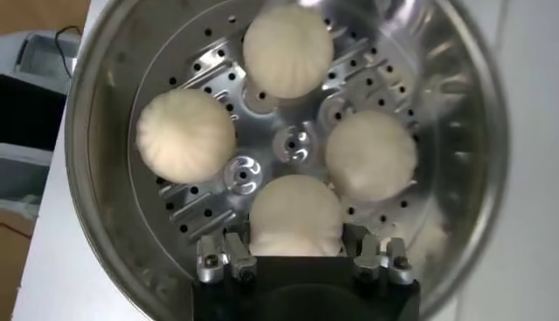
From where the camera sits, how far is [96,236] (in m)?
0.177

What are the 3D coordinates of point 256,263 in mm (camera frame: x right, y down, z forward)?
(-14, 53, 147)

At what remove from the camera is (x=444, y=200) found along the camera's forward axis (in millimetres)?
236

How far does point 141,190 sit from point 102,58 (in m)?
0.106

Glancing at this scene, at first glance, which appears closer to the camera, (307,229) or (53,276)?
(307,229)

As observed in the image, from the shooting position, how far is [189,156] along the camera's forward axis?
21.3 cm

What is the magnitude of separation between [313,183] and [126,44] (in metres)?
0.174

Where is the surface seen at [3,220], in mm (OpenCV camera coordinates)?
(-943, 198, 962)

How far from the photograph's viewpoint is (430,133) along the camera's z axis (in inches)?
9.93

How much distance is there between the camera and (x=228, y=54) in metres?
0.260

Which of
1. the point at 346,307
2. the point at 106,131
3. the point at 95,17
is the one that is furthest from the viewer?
the point at 95,17

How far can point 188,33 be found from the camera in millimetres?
252

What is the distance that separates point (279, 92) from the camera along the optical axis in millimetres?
244

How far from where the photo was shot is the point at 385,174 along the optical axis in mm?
220

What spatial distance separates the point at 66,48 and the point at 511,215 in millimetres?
1209

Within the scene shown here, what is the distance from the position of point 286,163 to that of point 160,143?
0.348 ft

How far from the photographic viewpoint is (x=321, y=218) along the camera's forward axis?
21.7 centimetres

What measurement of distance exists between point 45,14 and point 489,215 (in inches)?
55.56

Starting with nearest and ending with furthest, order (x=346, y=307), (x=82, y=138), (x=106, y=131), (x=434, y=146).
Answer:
(x=346, y=307) → (x=82, y=138) → (x=106, y=131) → (x=434, y=146)

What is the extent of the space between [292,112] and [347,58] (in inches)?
2.85

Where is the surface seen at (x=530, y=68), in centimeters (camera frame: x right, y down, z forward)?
(33.7, -12.7, 38.6)

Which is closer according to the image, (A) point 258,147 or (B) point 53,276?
(A) point 258,147
